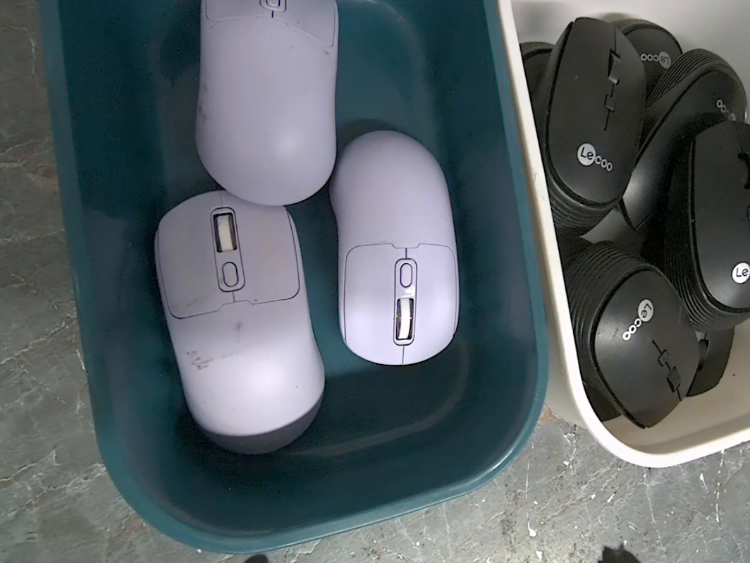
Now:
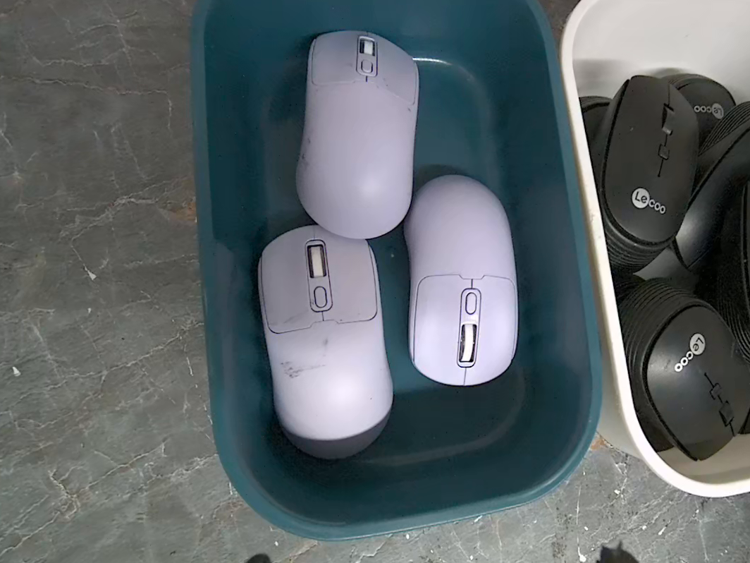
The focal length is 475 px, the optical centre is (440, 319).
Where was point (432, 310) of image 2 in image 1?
[363, 284]
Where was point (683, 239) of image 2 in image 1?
[630, 199]
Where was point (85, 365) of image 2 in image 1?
out of view
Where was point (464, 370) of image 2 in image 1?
[403, 349]
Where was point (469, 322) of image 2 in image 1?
[405, 295]
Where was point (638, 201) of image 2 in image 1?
[584, 158]
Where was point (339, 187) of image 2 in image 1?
[248, 145]
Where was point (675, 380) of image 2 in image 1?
[623, 349]
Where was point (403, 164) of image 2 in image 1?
[323, 117]
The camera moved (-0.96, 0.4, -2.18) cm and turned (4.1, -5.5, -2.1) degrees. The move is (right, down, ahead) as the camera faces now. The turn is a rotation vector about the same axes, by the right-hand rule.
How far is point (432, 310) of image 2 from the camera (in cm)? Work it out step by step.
In image 1: (363, 284)
Lens distortion: small
Without the rotation = (363, 284) rotated by (-4.1, 5.5, 2.1) degrees = (410, 316)
Parallax in x = 410 - 432 = -22 px
Pixels from centre = 410 - 440 = -30 px
Depth = (focal length · move right - pixels from centre · move ahead) / parallax = (475 · (-0.96) - (-30) · (-2.18)) / (-22) = (-456 - 65.4) / (-22) = -521.4 / (-22) = 23.7 cm
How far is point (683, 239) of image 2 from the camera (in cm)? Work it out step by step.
In image 1: (630, 199)
Lens distortion: small, but non-square pixels can throw off triangulation
Estimated depth ≈ 26.6 cm
